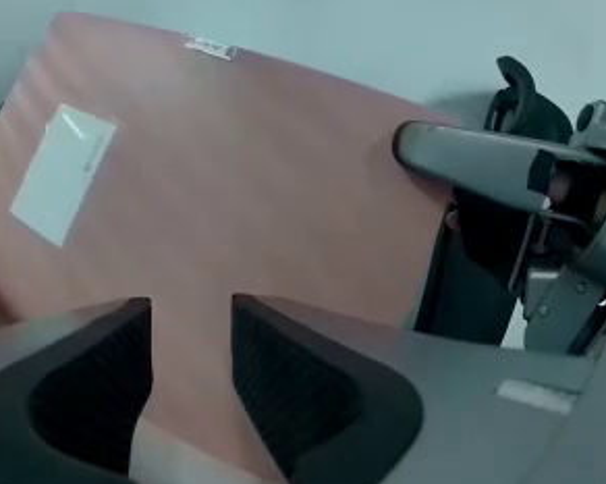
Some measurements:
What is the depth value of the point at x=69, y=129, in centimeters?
15.7 cm
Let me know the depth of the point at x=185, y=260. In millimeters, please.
153 mm
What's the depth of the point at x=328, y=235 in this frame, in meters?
0.172 m
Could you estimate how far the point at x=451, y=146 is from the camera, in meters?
0.150 m
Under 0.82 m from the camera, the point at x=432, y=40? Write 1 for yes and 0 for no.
1
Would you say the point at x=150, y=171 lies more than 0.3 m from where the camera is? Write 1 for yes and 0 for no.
0
